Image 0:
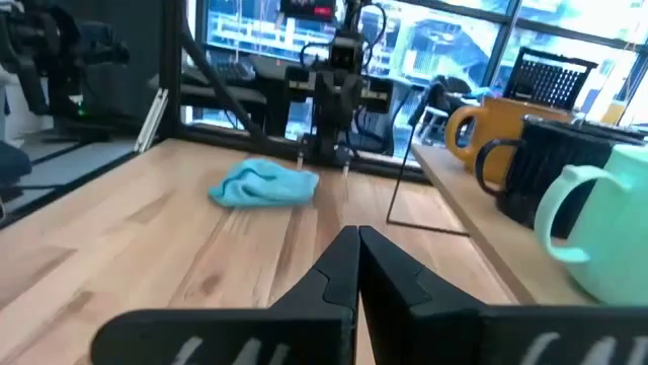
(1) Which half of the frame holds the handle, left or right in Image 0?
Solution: right
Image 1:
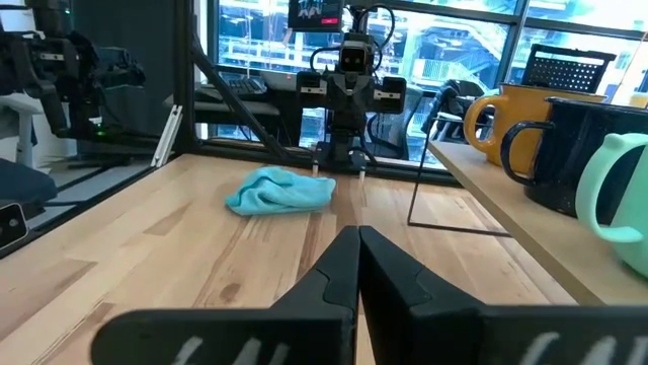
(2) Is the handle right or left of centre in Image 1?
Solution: right
